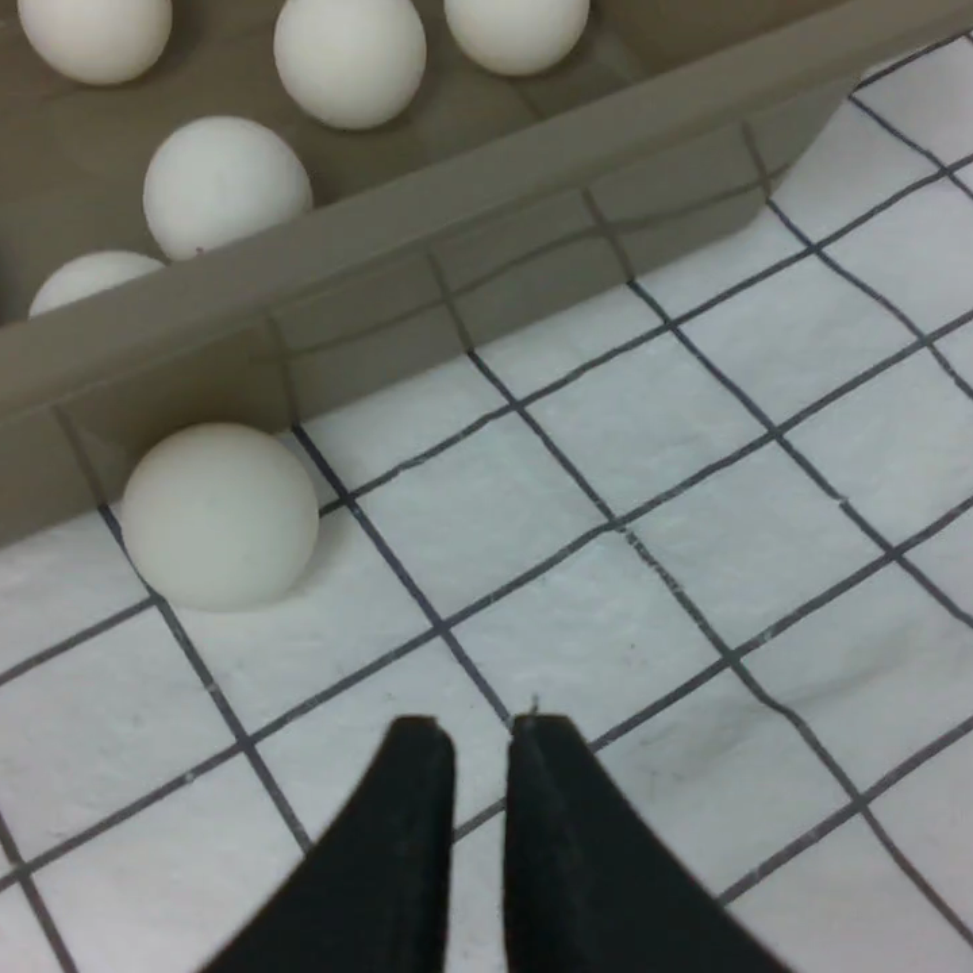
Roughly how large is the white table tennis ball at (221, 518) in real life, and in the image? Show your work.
Actual size ≈ 4.0 cm
Edges: (120, 518), (318, 518)
Size in pixels = 318 - 120 = 198 px
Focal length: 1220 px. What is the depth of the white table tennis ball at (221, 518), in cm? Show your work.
Depth = focal length * actual size / size in pixels = 1220 * 4.0 / 198 = 24.6 cm
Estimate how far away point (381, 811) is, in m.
0.095
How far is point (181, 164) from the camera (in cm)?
28.3
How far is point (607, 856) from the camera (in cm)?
8.8
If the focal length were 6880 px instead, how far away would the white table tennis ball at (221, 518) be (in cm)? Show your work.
Depth = focal length * actual size / size in pixels = 6880 * 4.0 / 198 = 139.0 cm
